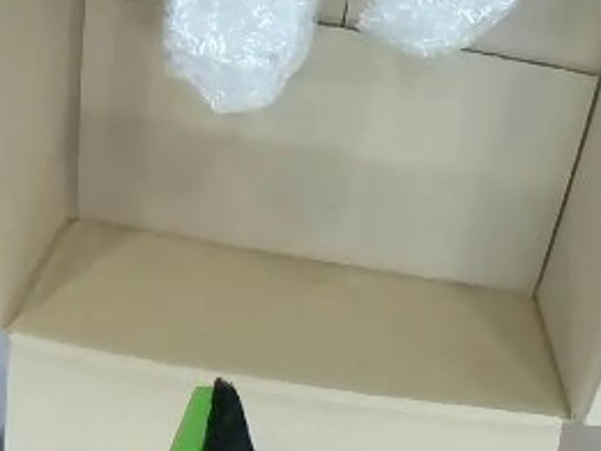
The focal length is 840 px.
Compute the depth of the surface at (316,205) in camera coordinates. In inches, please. 16.1 inches
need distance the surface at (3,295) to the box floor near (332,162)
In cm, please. 16.5 centimetres
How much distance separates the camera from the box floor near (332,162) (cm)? 39.8 centimetres
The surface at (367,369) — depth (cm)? 35.9 centimetres
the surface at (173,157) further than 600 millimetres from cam no
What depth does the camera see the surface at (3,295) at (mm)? 345 millimetres
